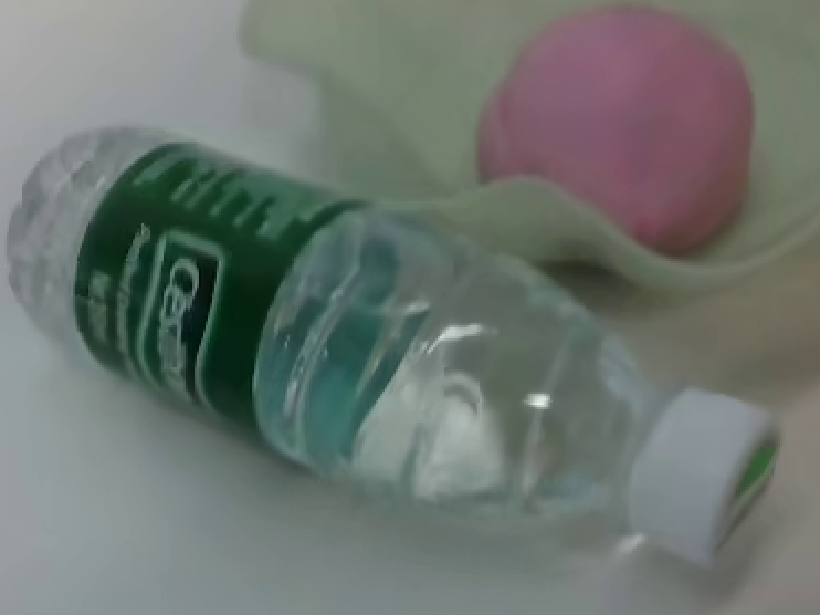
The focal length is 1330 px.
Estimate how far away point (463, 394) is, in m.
0.261
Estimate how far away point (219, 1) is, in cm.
45.4
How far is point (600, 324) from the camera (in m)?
0.268
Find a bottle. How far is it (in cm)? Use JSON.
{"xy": [418, 366], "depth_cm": 26.3}
